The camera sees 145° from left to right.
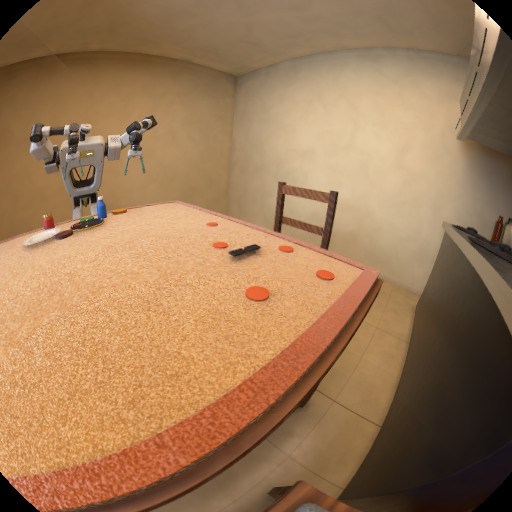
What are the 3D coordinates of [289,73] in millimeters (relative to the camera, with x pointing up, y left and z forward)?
(2769, -508, 2148)

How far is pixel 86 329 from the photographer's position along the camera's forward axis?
0.840ft

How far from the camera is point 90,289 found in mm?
360

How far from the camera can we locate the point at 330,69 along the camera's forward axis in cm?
174.0

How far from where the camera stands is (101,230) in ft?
2.430

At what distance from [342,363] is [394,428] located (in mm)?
592

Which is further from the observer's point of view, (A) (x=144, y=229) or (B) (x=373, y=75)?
(B) (x=373, y=75)

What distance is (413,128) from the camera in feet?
4.581

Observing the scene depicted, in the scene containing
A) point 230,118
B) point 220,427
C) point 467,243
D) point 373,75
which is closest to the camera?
point 220,427

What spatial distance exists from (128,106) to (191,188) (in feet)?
5.795

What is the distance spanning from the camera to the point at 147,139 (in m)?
2.329

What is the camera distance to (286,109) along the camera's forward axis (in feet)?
7.954

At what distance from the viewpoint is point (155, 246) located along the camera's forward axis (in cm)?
61.7

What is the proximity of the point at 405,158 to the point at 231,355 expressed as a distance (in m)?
2.443

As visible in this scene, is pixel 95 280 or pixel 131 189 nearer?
pixel 95 280

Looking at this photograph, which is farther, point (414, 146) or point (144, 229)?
point (414, 146)

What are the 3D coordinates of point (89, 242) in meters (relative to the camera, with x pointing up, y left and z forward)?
(0.053, 0.658, 0.607)

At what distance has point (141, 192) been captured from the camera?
259.8cm

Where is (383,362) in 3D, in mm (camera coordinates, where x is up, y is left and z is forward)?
(-722, -864, 1045)

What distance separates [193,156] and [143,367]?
3.423 m

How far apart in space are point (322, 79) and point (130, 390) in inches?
127.76

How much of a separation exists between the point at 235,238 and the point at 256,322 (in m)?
0.439

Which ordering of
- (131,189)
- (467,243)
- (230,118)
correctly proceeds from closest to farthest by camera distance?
1. (467,243)
2. (131,189)
3. (230,118)
